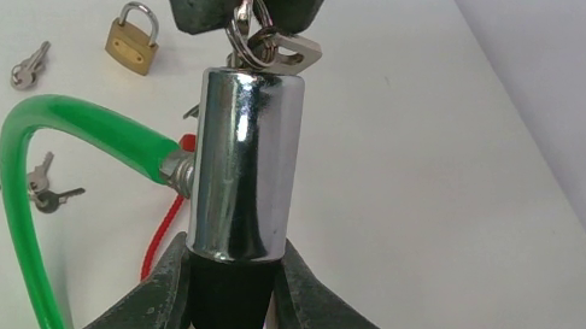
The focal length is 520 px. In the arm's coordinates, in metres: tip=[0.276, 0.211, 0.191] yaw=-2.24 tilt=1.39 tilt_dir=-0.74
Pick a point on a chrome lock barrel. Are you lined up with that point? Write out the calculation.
Chrome lock barrel: pixel (246, 164)
Spot straight below the gripper: (234, 247)
Offset right in the image: about -0.015 m (measured parallel to the ground, though from here the point appears right of the landing spot)
Offset up in the image: about -0.002 m
Image right, in the arm's axes = (cos(yaw), sin(yaw)) = (cos(-2.24), sin(-2.24)) = (-0.620, -0.784)
Image up, in the arm's axes = (-sin(yaw), cos(yaw)) = (0.784, -0.620)
Move = offset right * image right + offset up * image up = -0.015 * (-0.620, -0.784) + (-0.002) * (0.784, -0.620) = (0.008, 0.013) m
Goal = tip + move = (0.276, 0.211) + (0.008, 0.013) = (0.284, 0.224) m
Distance to move = sqrt(0.008^2 + 0.013^2) = 0.015 m
Lined up (within 0.02 m)? 0.015 < 0.02, so yes
